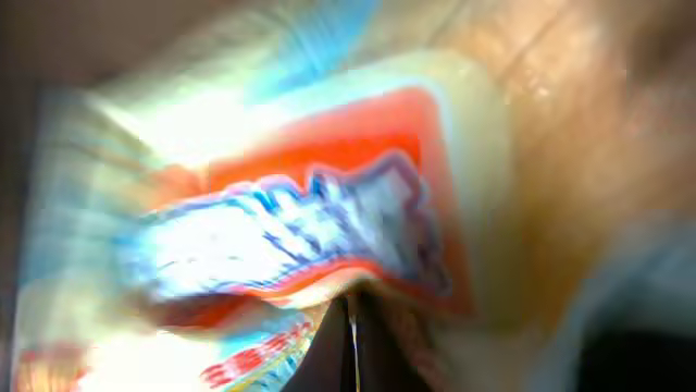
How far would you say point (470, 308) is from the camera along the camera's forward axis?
99 mm

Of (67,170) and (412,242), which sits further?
(67,170)

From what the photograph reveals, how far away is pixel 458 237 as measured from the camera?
0.098m

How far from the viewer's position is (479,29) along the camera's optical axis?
92 mm

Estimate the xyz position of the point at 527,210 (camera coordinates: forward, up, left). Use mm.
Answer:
(94, -4, -49)

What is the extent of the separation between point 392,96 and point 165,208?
0.294 ft

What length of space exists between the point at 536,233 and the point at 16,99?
21.7 cm

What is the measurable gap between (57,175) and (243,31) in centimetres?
11.5

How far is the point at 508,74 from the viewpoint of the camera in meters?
0.093

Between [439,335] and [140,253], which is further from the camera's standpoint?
[140,253]

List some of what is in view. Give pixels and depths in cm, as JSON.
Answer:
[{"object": "bag", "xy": [284, 219], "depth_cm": 11.2}]

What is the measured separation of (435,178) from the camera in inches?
3.87

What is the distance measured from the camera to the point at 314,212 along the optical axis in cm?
10.9

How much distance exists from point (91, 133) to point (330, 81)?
10.6 cm

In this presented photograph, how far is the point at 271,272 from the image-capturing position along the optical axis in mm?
115

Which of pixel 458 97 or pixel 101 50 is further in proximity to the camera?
pixel 101 50

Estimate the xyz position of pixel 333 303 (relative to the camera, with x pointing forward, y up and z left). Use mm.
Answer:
(86, -26, 3)

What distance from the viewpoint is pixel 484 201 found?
0.096m
